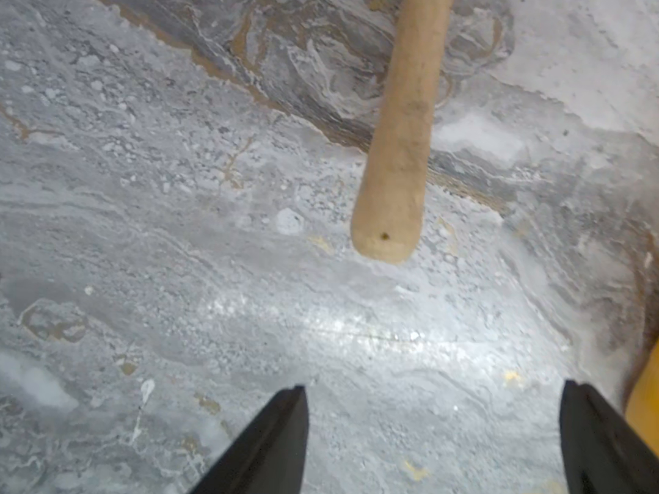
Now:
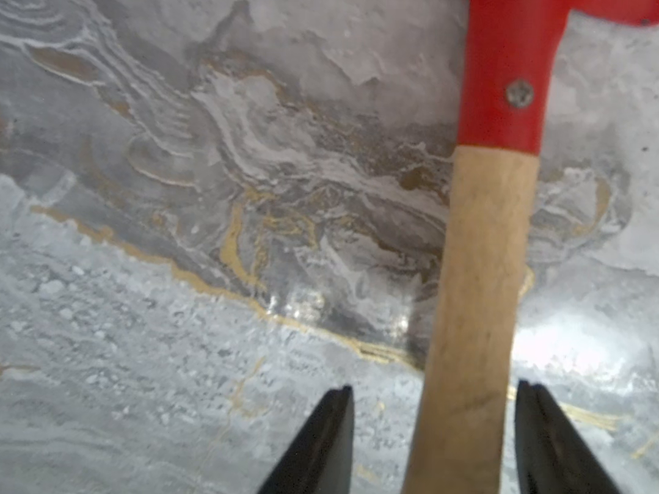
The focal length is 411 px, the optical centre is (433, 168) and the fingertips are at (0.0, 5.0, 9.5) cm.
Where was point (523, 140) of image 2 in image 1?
out of view
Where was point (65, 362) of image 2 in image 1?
[87, 129]
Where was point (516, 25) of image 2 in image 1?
out of view
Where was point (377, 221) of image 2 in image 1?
[348, 32]
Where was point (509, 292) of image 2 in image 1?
[433, 44]
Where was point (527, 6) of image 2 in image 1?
out of view
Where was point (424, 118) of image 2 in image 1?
out of view
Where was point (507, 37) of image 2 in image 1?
out of view
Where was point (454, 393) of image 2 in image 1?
[400, 98]
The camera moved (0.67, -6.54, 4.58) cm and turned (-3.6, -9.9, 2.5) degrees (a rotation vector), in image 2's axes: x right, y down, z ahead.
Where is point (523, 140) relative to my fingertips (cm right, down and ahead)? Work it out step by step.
In image 1: out of view, so can't triangulate
Depth ≈ 7.7 cm
Right of the camera = (x - centre x) · depth / focal length = (523 - 433) · 7.7 / 411 = 1.7 cm
Down from the camera = (y - centre y) · depth / focal length = (140 - 168) · 7.7 / 411 = -0.5 cm
Offset = (right, down, depth) - fingertips = (1.7, -0.5, 7.7) - (0.0, 5.0, 9.5) = (1.7, -5.5, -1.8) cm
Between the fingers? no
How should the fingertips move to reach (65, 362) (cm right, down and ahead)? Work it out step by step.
In image 1: (87, 129)
Lens distortion: small
With the camera's turn undone = (87, 129) rotated by (3.6, 9.9, -2.5) degrees = (191, 121)
Shift in y = 121 - 362 = -241 px
Pixels from centre = 121 - 168 = -47 px
Depth = (focal length · move down - pixels from centre · move ahead) / shift = (411 · (-6.54) - (-47) · 4.58) / (-241) = (-2687.94 - (-215.26)) / (-241) = -2472.68 / (-241) = 10.3 cm
Right of the camera ≈ -9.3 cm
Down from the camera ≈ 4.5 cm
Offset = (right, down, depth) - fingertips = (-9.3, 4.5, 10.3) - (0.0, 5.0, 9.5) = (-9.3, -0.5, 0.8) cm
Between the fingers? no
